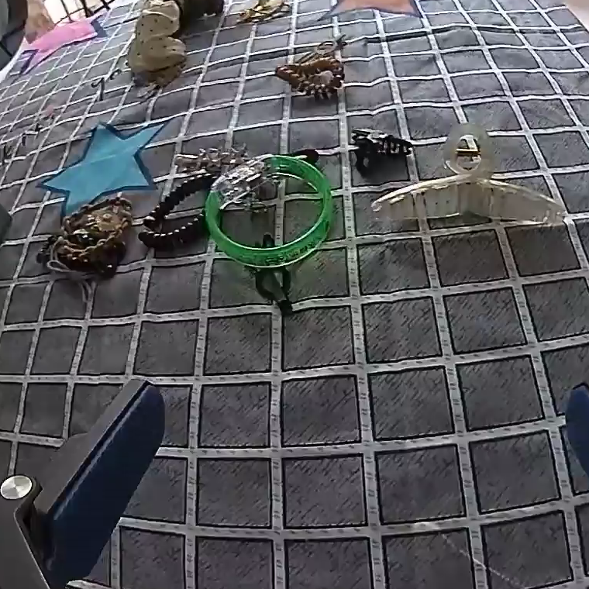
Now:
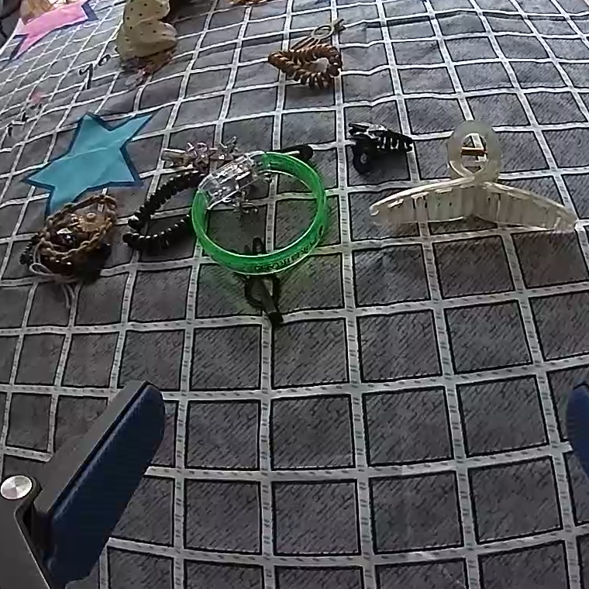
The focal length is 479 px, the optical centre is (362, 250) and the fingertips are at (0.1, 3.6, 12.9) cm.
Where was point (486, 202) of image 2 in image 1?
[480, 198]
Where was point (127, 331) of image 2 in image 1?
[142, 322]
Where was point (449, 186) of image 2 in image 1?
[446, 182]
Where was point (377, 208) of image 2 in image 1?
[379, 204]
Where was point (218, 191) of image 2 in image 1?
[230, 191]
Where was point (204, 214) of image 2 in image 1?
[216, 213]
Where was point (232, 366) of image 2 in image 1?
[244, 351]
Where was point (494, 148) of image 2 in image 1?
[487, 149]
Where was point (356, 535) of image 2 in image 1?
[363, 507]
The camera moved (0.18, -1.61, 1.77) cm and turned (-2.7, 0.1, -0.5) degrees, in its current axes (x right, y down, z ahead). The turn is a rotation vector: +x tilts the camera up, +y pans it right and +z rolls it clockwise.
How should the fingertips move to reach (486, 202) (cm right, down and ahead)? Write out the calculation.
In image 1: (480, 198)
Lens distortion: small
Without the rotation = (480, 198) rotated by (2.7, -0.1, 0.5) degrees = (480, 176)
Parallax in y = 176 - 202 = -26 px
Pixels from centre = 176 - 250 = -74 px
Depth = (focal length * move down - pixels from centre * move ahead) / parallax = (479 * (-1.61) - (-74) * 1.77) / (-26) = (-771.19 - (-130.98)) / (-26) = -640.21 / (-26) = 24.6 cm
Right of the camera = (x - centre x) * depth / focal length = (486 - 362) * 24.6 / 479 = 6.4 cm
Down from the camera = (y - centre y) * depth / focal length = (202 - 250) * 24.6 / 479 = -2.5 cm
Offset = (right, down, depth) - fingertips = (6.4, -2.5, 24.6) - (0.1, 3.6, 12.9) = (6.3, -6.1, 11.7) cm
Is that point where the fingertips would close? no
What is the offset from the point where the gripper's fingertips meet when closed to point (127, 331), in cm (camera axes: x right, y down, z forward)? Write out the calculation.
In image 1: (142, 322)
Lens distortion: large, but it mostly cancels out here
Without the rotation = (142, 322) rotated by (2.7, -0.1, 0.5) degrees = (142, 297)
Parallax in y = 297 - 331 = -34 px
Pixels from centre = 297 - 250 = 47 px
Depth = (focal length * move down - pixels from centre * move ahead) / parallax = (479 * (-1.61) - 47 * 1.77) / (-34) = (-771.19 - 83.19) / (-34) = -854.38 / (-34) = 25.1 cm
Right of the camera ~ -13.6 cm
Down from the camera ~ 4.7 cm
Offset = (right, down, depth) - fingertips = (-13.6, 4.7, 25.1) - (0.1, 3.6, 12.9) = (-13.7, 1.1, 12.2) cm
Is that point where the fingertips would close? no
